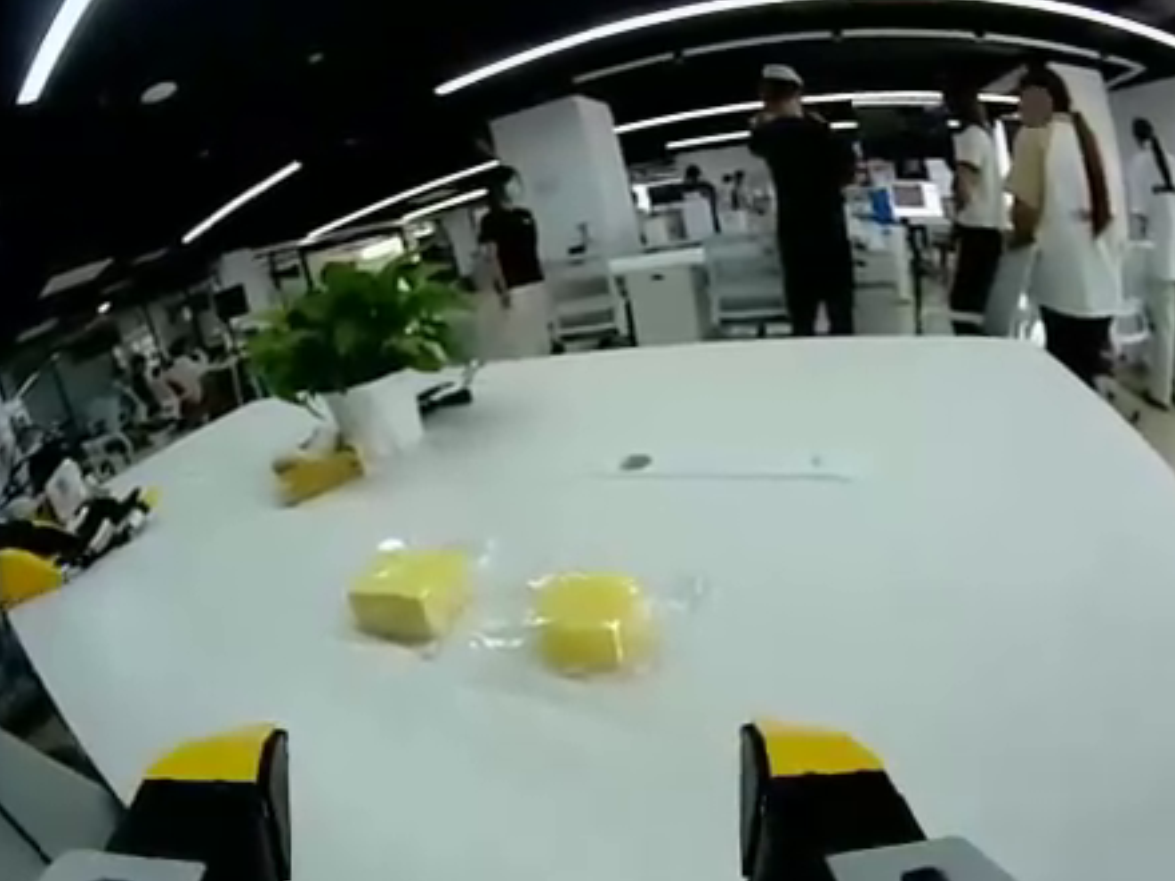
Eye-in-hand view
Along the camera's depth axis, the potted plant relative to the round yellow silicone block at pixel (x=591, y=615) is farther.
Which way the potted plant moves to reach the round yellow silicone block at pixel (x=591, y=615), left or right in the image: right.
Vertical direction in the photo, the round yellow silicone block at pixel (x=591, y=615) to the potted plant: up.
